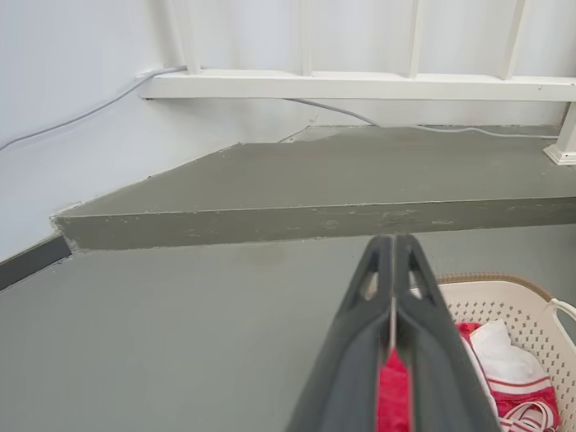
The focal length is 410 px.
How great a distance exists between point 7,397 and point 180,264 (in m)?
0.29

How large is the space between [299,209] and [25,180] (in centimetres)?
41.5

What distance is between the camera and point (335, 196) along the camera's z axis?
2.477ft

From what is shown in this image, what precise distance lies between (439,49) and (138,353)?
34.70 inches

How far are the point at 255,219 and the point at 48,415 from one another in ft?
1.28

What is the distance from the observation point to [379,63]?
95.6cm

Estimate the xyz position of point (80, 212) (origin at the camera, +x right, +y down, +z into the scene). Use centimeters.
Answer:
(-34.1, -0.6, 75.9)

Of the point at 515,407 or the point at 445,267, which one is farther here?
the point at 445,267

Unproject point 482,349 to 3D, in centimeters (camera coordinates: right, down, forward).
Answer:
(25.3, 17.7, 48.9)

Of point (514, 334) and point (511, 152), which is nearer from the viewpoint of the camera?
point (514, 334)

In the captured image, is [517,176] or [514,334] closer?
[514,334]

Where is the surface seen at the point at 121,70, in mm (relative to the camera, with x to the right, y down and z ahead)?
(-259, -232, 711)

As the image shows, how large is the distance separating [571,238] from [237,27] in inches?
30.51

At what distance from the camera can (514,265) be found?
0.67m

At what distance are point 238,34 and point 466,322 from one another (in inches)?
26.60

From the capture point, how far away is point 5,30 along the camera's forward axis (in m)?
0.59

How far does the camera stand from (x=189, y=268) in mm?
740

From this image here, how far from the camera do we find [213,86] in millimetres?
743

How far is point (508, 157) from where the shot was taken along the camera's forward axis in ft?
2.76

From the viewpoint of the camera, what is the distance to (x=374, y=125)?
3.247ft

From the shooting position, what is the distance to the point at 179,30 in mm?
703
